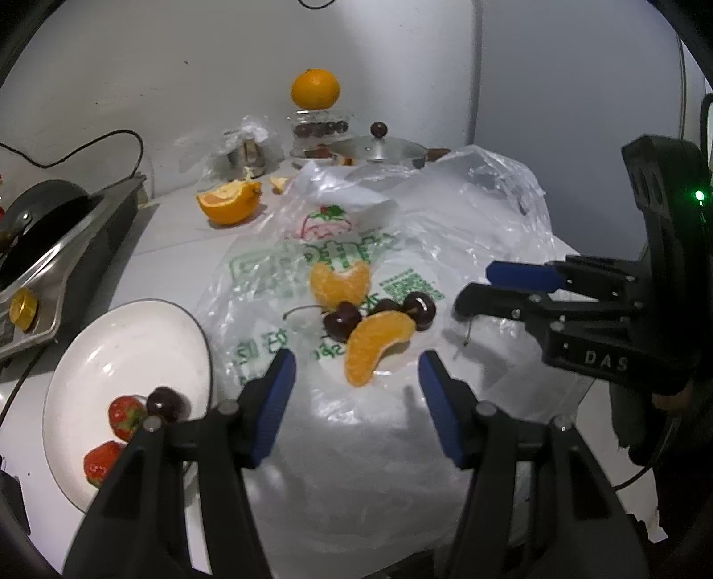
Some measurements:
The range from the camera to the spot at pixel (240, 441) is 66mm.
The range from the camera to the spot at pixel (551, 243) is 202mm.
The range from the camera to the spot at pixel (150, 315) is 183mm.
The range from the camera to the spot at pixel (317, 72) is 395mm.
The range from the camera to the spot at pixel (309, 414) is 158mm.
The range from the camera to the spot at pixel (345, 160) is 393mm.
